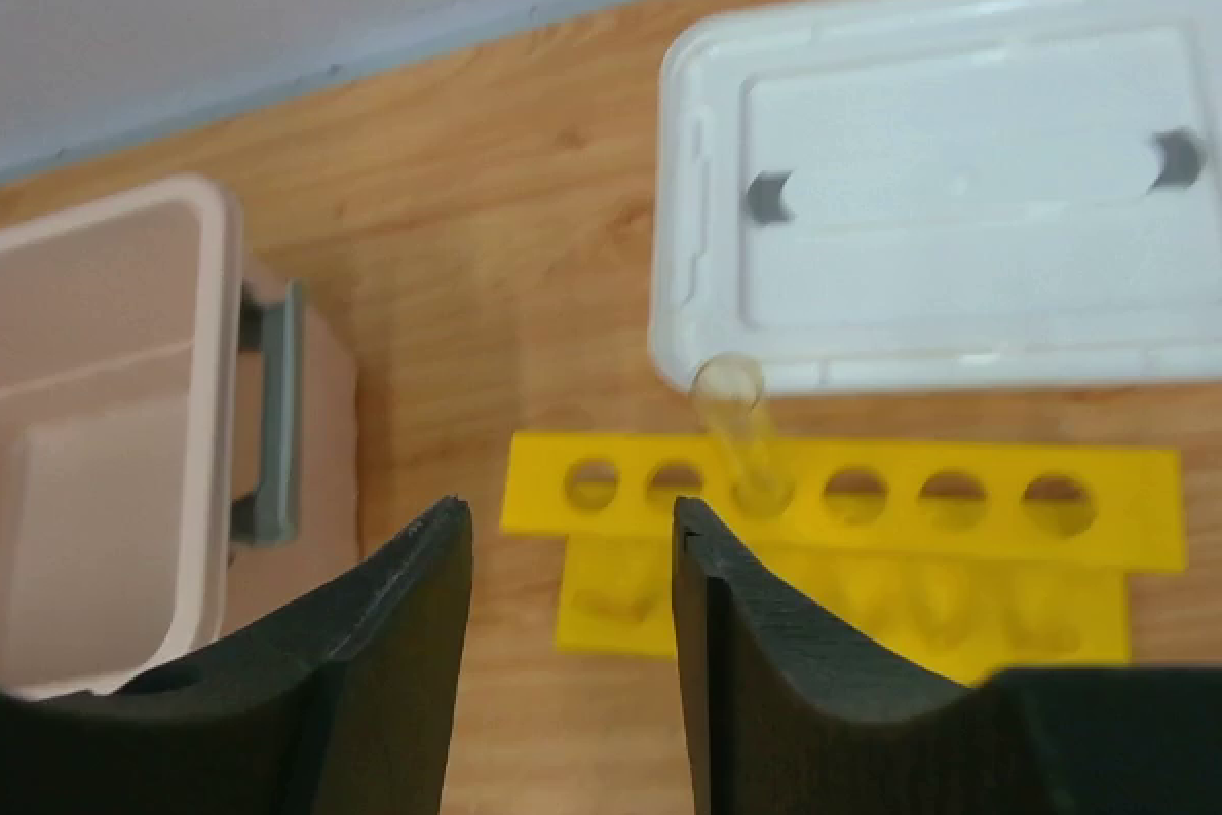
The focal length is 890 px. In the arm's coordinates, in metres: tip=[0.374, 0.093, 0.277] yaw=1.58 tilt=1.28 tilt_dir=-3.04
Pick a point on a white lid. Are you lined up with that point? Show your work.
White lid: at (1003, 177)
Where the gripper would land, going straight down: (769, 676)
Error right in the picture ~ 0.127 m
Error up in the picture ~ 0.221 m
Picture right, in the arm's axes = (cos(yaw), sin(yaw)) = (cos(1.58), sin(1.58)) = (-0.009, 1.000)
Picture up, in the arm's axes = (-sin(yaw), cos(yaw)) = (-1.000, -0.009)
Move = error right * picture right + error up * picture up = 0.127 * (-0.009, 1.000) + 0.221 * (-1.000, -0.009) = (-0.222, 0.125) m
New position = tip + move = (0.374, 0.093) + (-0.222, 0.125) = (0.152, 0.218) m
Distance to move = sqrt((-0.222)**2 + 0.125**2) = 0.255 m
Lined up (within 0.02 m)? 0.255 >= 0.02, so no
